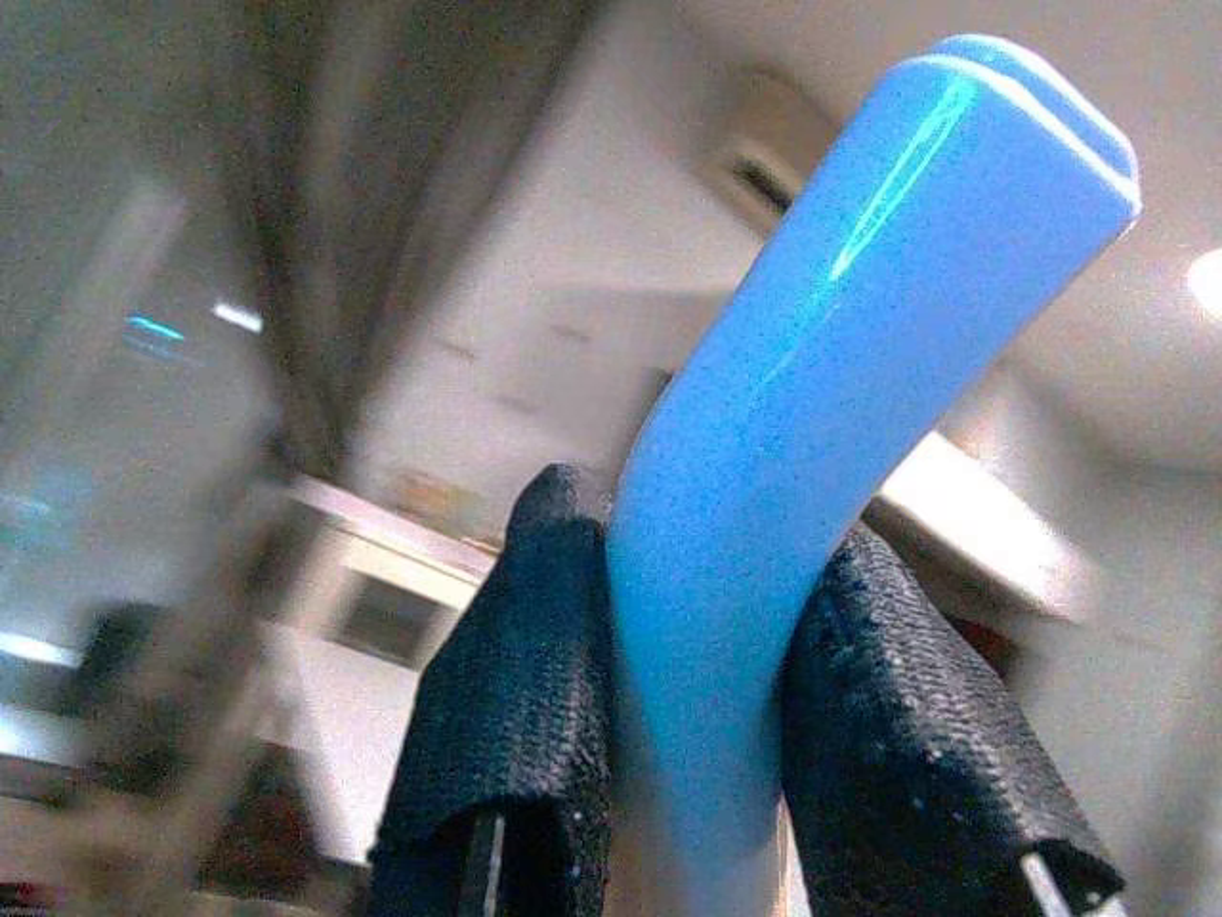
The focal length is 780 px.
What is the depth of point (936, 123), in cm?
6.3
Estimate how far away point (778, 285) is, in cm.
6.9
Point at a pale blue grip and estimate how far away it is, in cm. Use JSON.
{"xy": [978, 182], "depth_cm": 6.3}
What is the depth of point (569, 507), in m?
0.082
